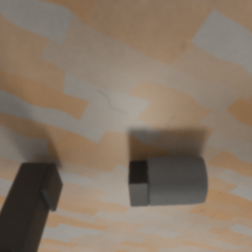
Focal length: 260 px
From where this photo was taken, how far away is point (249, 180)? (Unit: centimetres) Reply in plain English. Looking through the camera, point (249, 180) is about 13.2 centimetres away.
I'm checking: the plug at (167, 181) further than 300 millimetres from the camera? Nope
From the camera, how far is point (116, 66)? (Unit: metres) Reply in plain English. The camera sees point (116, 66) at a depth of 0.085 metres.
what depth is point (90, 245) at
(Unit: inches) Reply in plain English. Point (90, 245) lies at roughly 7.8 inches from the camera.
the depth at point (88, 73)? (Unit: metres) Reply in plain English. The range from the camera to point (88, 73) is 0.087 metres.
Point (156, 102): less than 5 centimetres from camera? Nope
